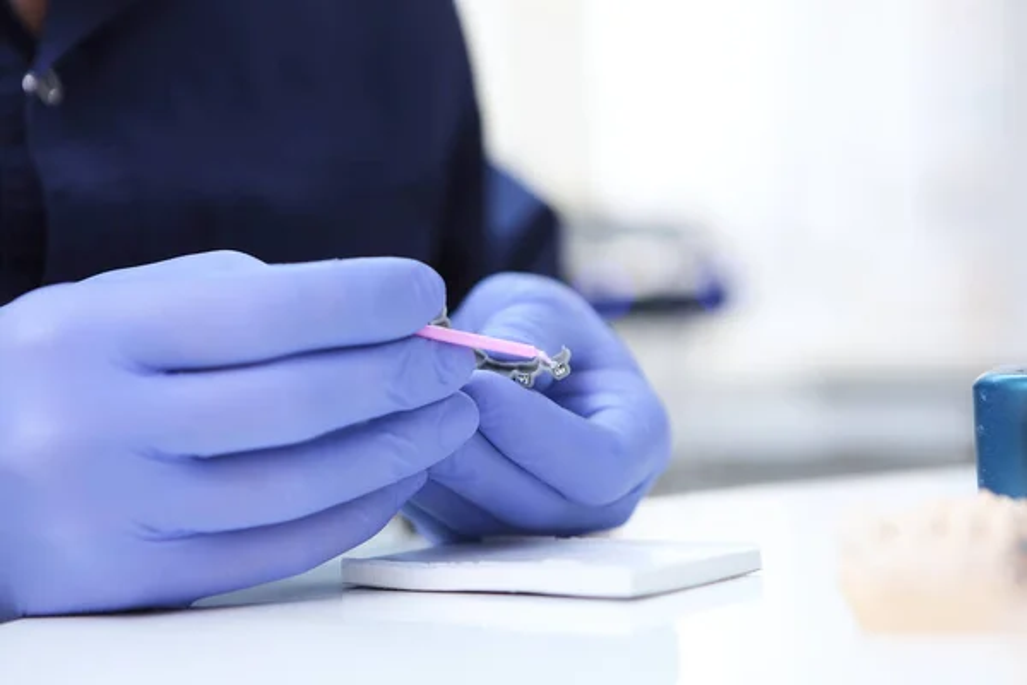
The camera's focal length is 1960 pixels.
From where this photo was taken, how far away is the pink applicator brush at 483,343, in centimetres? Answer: Somewhere near 49.4 cm.
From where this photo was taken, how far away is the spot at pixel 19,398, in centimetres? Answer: Somewhere near 47.7 cm.
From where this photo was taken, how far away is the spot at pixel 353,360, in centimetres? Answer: Somewhere near 47.3 cm.
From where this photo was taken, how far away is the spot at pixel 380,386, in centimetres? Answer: Somewhere near 47.6 cm.
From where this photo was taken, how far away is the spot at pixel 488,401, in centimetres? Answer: Somewhere near 51.1 cm.
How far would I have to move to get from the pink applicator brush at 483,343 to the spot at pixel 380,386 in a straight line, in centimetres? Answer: It's about 3.2 cm.
